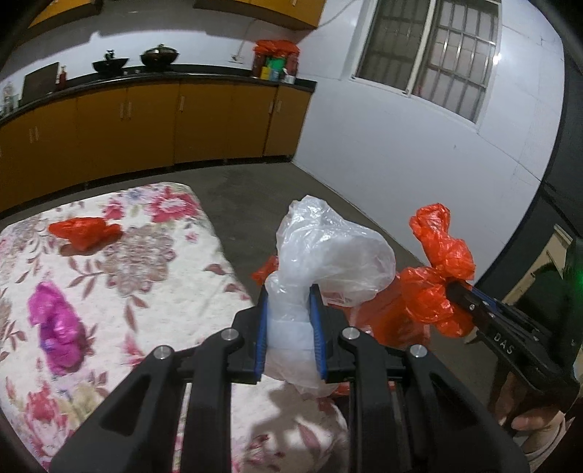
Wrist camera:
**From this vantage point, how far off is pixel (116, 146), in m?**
Close to 1.100 m.

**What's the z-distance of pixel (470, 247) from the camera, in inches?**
Its depth is about 41.5 in.

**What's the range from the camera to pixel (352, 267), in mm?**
Somewhere near 119 mm.

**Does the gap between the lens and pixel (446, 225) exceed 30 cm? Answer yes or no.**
No

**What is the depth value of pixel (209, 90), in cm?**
About 127.7 cm from the camera.

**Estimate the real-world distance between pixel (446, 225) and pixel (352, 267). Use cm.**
16.3 cm or so.

